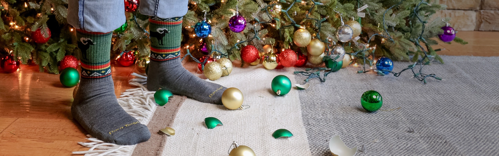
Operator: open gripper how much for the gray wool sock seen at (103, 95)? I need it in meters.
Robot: Roughly 0.119m.
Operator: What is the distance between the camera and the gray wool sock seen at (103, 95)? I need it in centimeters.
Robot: 117.9cm or so.
